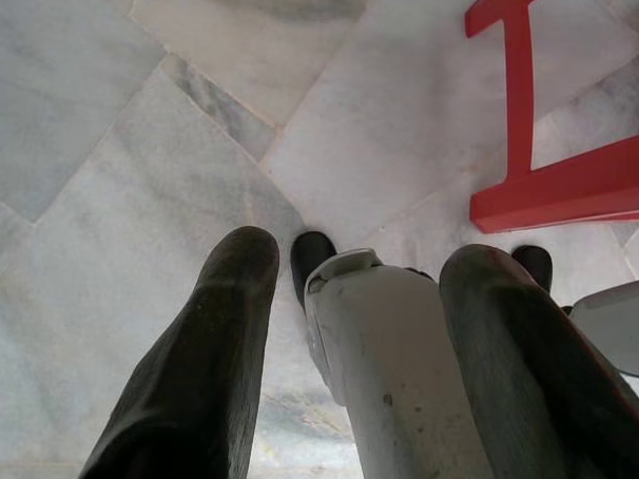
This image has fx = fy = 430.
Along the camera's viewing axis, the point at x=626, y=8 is 65.4 cm out.
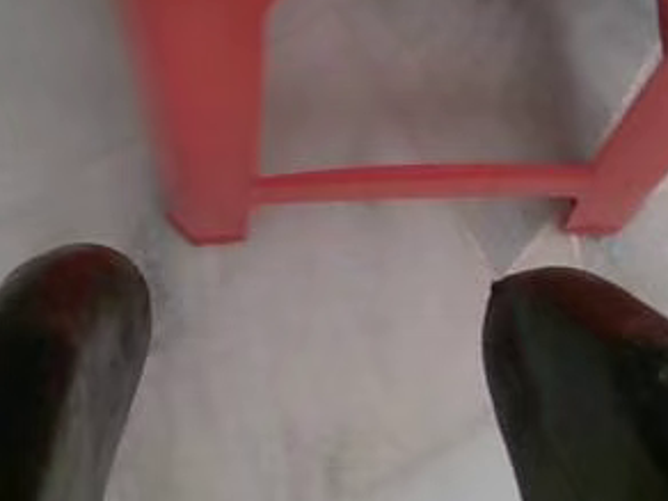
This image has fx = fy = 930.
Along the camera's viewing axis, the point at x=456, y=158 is 69.1 cm out.
